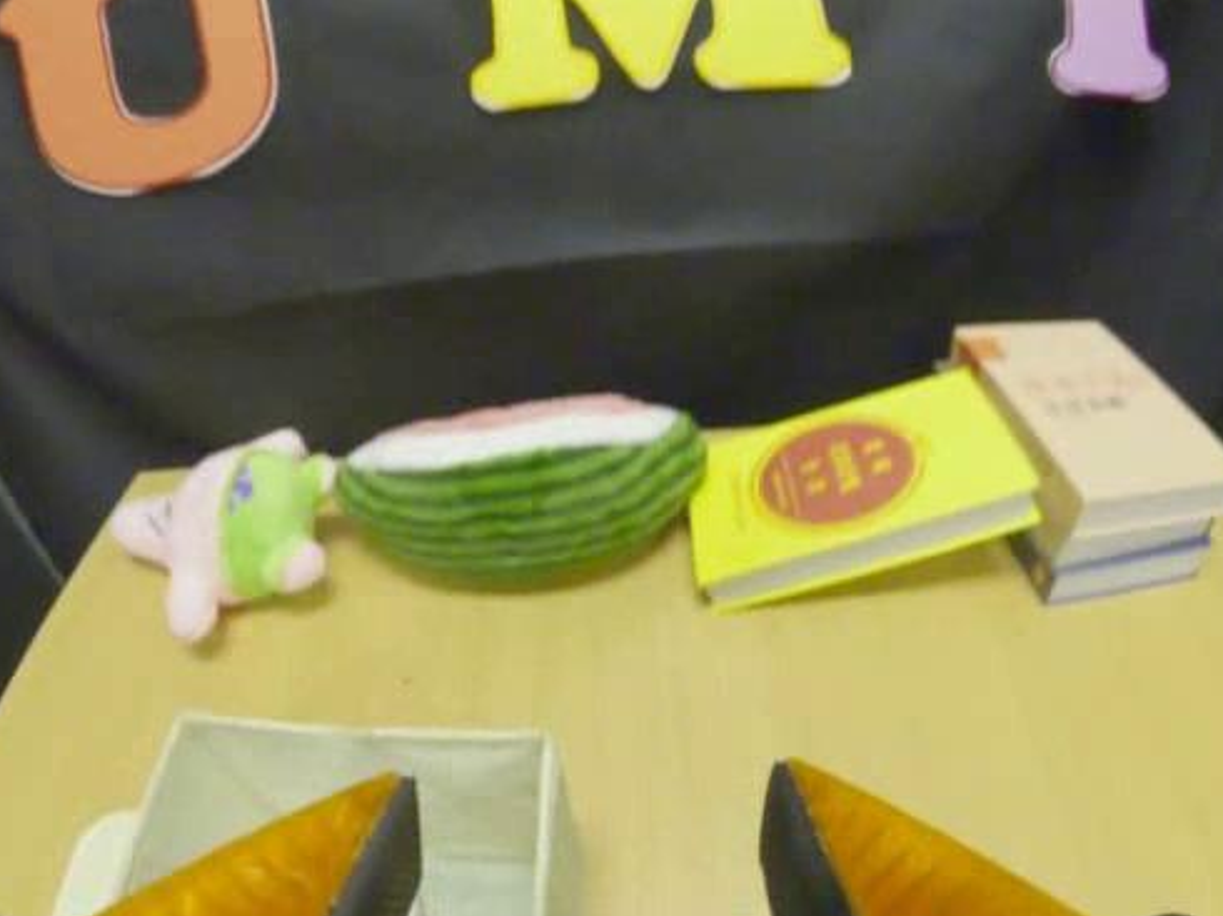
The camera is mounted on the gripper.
- Would a leftward swipe starting at the yellow book, as seen by the camera, head toward the plush toy?
- yes
- In image pixels, stepping by dx = x of the yellow book minus x of the plush toy moves you which way, right or left?
- right
